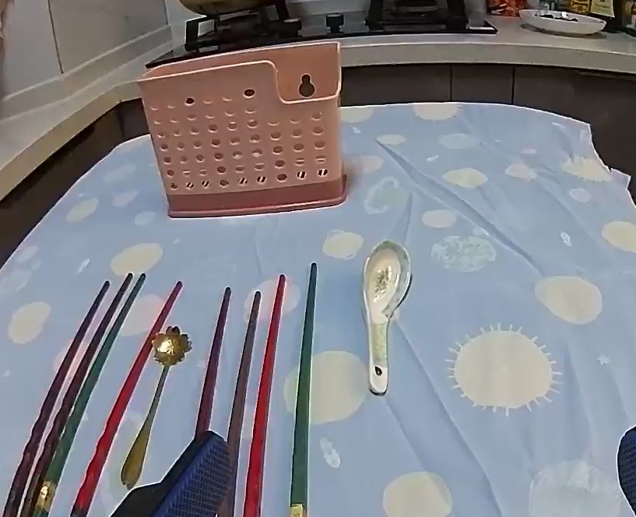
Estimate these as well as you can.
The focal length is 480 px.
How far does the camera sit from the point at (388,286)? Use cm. 33.1 cm
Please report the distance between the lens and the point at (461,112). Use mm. 620 mm
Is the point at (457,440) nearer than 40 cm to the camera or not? yes
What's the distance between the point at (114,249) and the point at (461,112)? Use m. 0.468 m
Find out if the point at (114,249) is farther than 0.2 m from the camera yes
